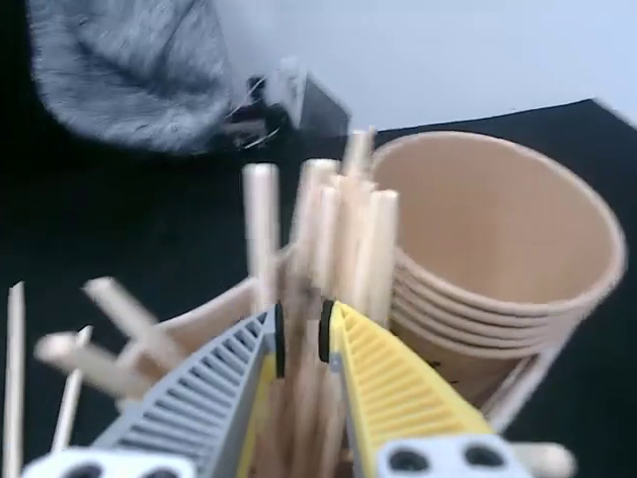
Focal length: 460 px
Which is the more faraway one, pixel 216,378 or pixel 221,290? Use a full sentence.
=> For pixel 216,378 versus pixel 221,290, the deeper object is pixel 221,290.
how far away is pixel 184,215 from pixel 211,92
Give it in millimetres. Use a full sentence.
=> In the real scene, pixel 211,92 and pixel 184,215 are separated by 109mm, point to point.
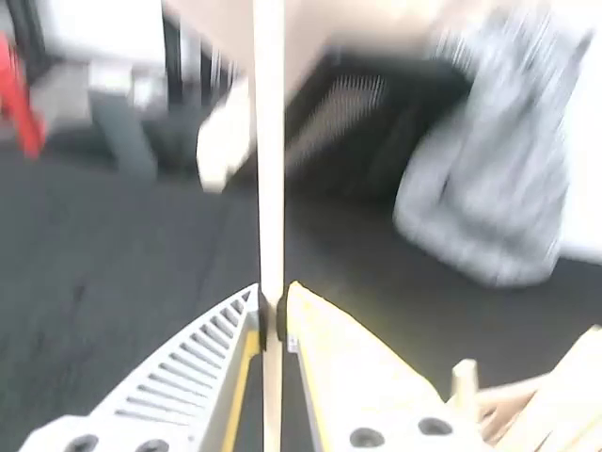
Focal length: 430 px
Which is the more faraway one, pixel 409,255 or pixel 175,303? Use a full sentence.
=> For pixel 409,255 versus pixel 175,303, the deeper object is pixel 409,255.
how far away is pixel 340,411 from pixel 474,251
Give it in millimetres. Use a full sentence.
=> In the real scene, pixel 474,251 and pixel 340,411 are separated by 421mm, point to point.
